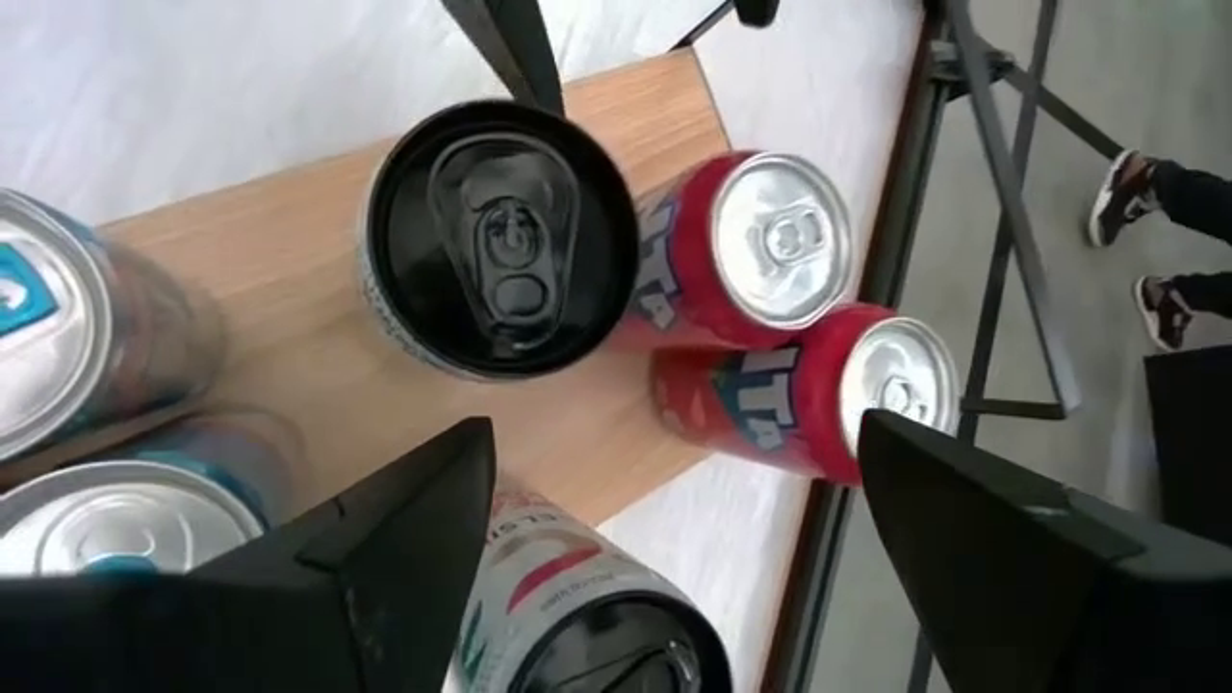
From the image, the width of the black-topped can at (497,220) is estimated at 2.1 inches.
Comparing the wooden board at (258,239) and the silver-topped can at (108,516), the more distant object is the wooden board.
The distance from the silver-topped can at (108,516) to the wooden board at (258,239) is 5.9 inches.
